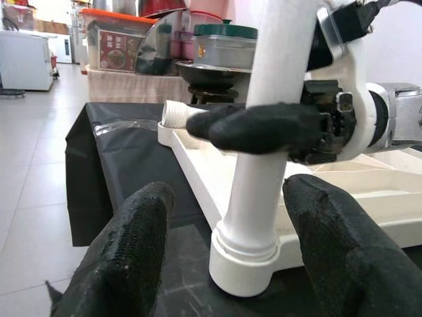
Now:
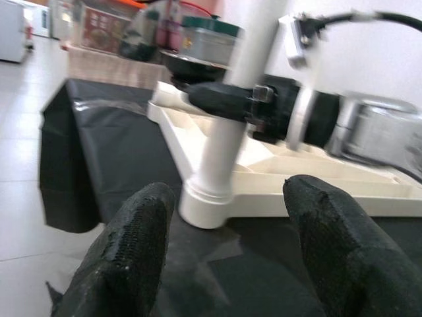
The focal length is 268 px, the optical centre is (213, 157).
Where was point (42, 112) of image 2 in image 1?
[65, 138]
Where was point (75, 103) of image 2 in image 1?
[95, 127]
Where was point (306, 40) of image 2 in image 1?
moved
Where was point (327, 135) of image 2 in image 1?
moved
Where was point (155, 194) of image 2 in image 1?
on the gripper
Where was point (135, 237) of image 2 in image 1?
on the gripper
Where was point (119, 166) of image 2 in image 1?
hidden
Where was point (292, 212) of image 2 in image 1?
on the gripper
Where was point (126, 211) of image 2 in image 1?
on the gripper
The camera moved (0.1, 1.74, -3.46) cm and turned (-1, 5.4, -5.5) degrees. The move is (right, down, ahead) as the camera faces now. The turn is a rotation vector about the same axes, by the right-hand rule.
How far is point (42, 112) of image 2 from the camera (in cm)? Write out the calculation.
In image 1: (65, 138)
Lens distortion: small
With the camera's turn undone = (65, 138) rotated by (1, -5.4, 5.5) degrees = (33, 116)
Parallax in x = 33 - 42 = -9 px, too small to triangulate
Estimated depth ≈ 77.7 cm
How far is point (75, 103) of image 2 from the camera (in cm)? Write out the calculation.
In image 1: (95, 127)
Lens distortion: small
With the camera's turn undone = (95, 127) rotated by (1, -5.4, 5.5) degrees = (67, 108)
Parallax in x = 67 - 75 = -8 px, too small to triangulate
Estimated depth ≈ 56.1 cm
